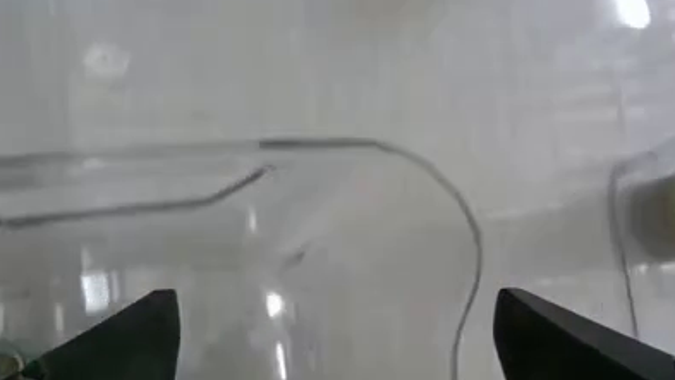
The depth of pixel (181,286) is 214 millimeters.
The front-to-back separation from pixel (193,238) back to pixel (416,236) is 41 millimeters.
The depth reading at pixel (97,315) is 200 millimeters.
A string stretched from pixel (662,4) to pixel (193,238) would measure 319 millimeters.
